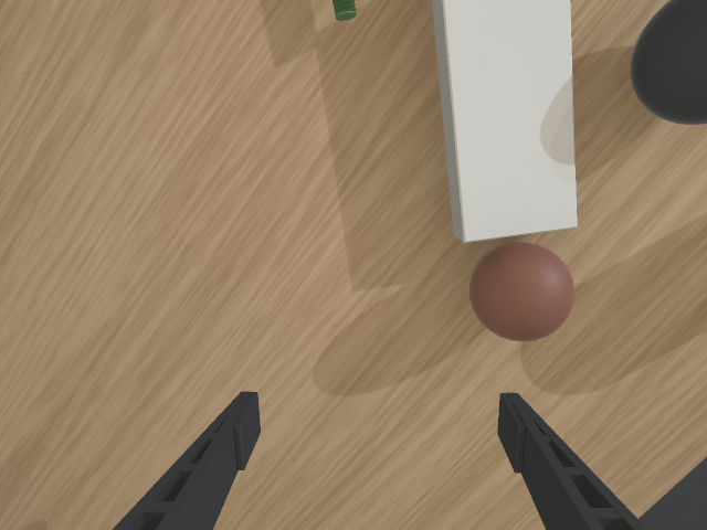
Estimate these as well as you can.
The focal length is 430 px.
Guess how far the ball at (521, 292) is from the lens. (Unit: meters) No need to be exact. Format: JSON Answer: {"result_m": 0.22}
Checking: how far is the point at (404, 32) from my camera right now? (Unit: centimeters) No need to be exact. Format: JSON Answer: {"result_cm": 24}
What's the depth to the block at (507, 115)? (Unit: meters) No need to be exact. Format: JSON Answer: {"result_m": 0.22}
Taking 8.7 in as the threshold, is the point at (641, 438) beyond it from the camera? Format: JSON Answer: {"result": true}
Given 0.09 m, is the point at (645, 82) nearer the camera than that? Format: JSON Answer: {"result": false}
